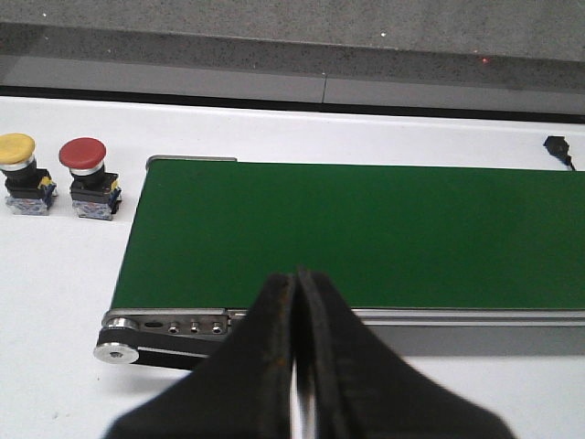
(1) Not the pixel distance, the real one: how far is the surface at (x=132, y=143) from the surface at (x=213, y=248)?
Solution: Roughly 240 millimetres
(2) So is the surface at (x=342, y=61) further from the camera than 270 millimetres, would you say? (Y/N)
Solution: Y
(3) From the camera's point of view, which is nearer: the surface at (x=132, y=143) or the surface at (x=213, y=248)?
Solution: The surface at (x=213, y=248)
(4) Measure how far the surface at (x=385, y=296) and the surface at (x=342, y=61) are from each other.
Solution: Roughly 315 millimetres
